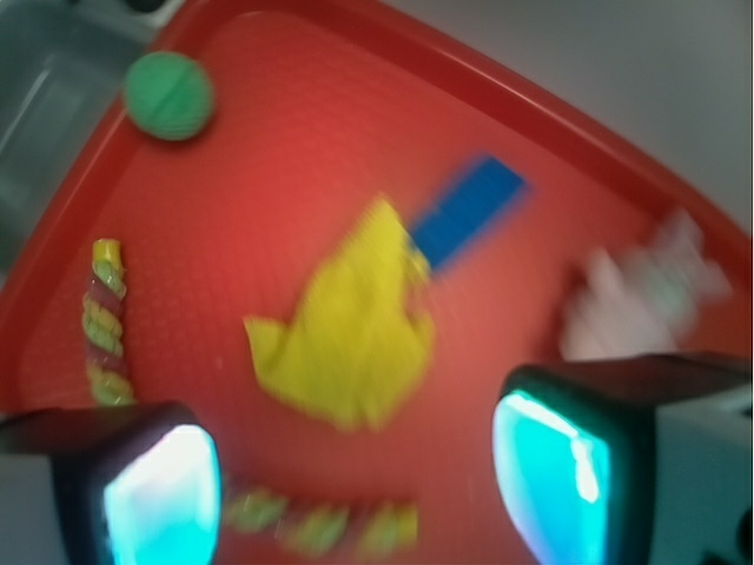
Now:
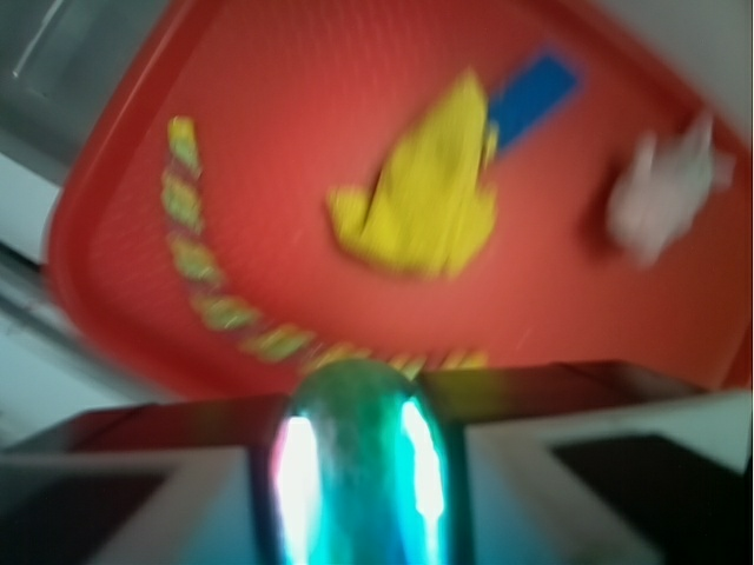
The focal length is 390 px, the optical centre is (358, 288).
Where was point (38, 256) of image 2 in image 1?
out of view
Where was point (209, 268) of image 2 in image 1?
[121, 399]
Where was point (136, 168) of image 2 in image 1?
[66, 287]
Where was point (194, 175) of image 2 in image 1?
[117, 297]
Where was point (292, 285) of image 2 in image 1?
[214, 414]
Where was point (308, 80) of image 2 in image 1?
[235, 199]
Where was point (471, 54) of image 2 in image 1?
[408, 166]
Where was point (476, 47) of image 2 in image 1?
[413, 158]
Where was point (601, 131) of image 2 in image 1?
[559, 240]
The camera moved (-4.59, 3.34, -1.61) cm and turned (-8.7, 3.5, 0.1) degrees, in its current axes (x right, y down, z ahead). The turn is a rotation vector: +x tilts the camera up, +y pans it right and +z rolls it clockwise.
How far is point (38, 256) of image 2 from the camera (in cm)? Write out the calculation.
Match in image 1: out of view, so can't triangulate
Depth by eye: about 20.2 cm
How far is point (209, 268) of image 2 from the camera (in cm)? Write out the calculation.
Match in image 1: (121, 399)
Lens distortion: too large to triangulate
Depth by eye: about 19.1 cm
